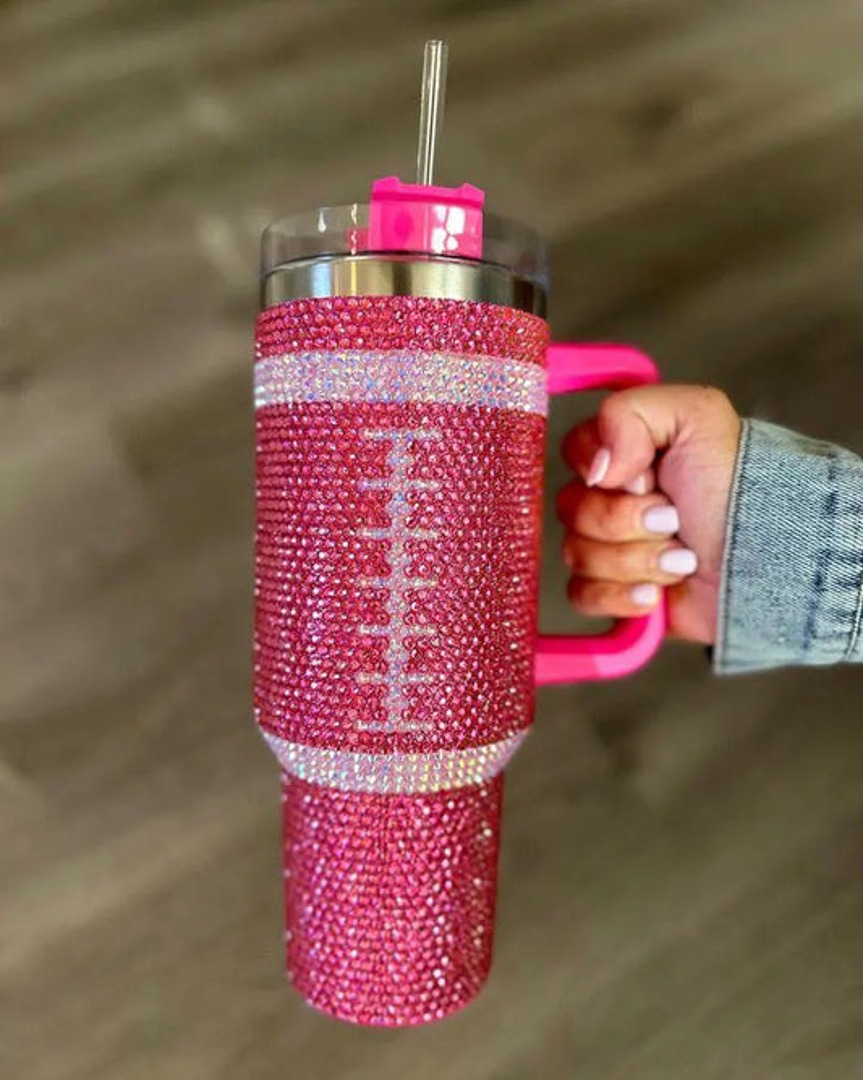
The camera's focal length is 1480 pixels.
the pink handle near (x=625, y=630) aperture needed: 5.1 cm.
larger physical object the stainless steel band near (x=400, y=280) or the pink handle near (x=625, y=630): The pink handle.
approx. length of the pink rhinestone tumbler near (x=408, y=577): 33.4 cm.
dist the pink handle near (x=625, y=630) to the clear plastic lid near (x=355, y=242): 19.4 cm.
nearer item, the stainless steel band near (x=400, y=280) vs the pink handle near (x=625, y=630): The stainless steel band.
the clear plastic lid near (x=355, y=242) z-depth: 49.6 cm.
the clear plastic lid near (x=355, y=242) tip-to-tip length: 9.6 cm.
